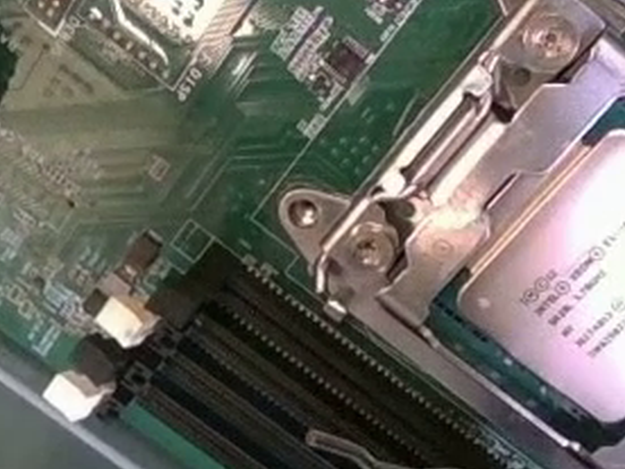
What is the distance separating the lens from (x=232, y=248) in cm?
16.6

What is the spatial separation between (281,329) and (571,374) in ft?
0.174

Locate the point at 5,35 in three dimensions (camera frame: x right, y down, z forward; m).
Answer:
(-0.052, -0.034, 0.162)

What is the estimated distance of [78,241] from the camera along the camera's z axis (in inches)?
6.83

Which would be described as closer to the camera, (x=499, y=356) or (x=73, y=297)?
(x=499, y=356)

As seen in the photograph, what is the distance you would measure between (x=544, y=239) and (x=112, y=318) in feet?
0.241

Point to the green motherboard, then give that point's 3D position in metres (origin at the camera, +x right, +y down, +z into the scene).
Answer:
(57, 19), at (-0.042, -0.036, 0.158)

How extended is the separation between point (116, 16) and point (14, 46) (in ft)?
0.064

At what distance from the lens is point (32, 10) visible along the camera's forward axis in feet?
0.522

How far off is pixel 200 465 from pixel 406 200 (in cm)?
7.4

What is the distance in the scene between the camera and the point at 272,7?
14.8cm

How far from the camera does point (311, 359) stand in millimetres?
167

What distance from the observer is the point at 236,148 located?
0.520 feet

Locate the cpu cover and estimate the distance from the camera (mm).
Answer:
[485, 155], 140 mm

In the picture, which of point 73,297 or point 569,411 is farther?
point 73,297

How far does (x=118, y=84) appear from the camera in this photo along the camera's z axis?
0.160m

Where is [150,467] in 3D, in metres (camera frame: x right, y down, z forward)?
(-0.032, 0.047, 0.183)

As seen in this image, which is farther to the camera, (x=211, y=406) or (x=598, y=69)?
(x=211, y=406)

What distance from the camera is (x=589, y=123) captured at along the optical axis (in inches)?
5.25
